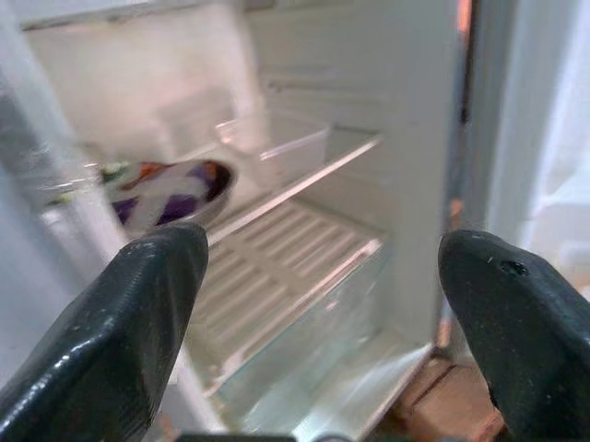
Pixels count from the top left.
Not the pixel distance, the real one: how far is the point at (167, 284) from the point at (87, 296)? 0.6 inches
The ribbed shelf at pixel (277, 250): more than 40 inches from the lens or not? No
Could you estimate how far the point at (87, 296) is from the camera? It's 2.5 inches away.
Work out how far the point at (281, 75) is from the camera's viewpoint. 22.7 inches from the camera.
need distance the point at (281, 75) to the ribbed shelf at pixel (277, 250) Just about 10.7 inches.
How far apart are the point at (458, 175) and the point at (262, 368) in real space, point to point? I get 13.6 inches.
